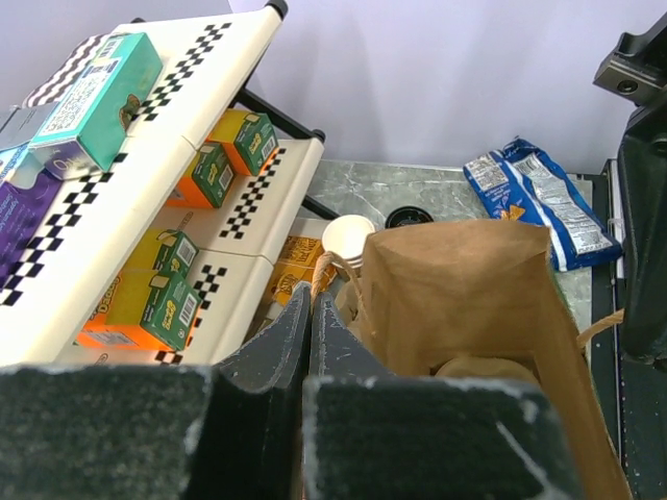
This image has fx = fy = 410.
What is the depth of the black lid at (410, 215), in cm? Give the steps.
Real span ≈ 7.6 cm
Edges: (387, 219), (428, 212)
Span in pixels = √((428 - 387)² + (219 - 212)²) = 42 px
Distance from the camera = focal length × real span / span in pixels = 410 × 7.6 / 42 = 74.2 cm
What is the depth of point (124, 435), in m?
0.03
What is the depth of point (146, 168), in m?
0.35
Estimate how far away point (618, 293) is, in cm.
63.3
